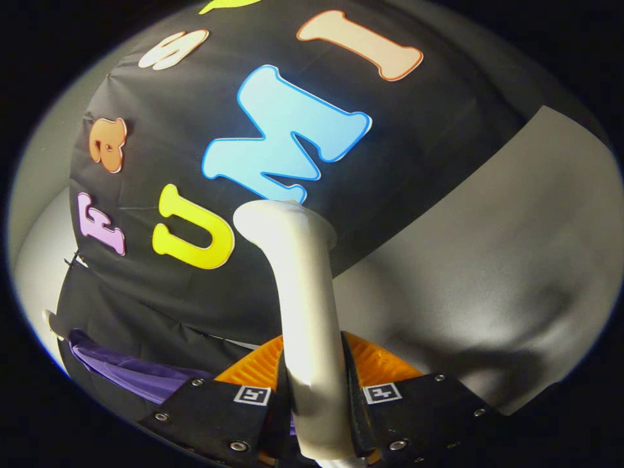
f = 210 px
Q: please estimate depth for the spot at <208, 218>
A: 23.0 in
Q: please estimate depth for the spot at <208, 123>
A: 15.8 in
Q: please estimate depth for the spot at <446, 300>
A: 5.7 in
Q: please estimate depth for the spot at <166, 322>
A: 31.0 in
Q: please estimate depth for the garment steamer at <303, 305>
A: 4.0 in
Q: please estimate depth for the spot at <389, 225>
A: 22.9 in
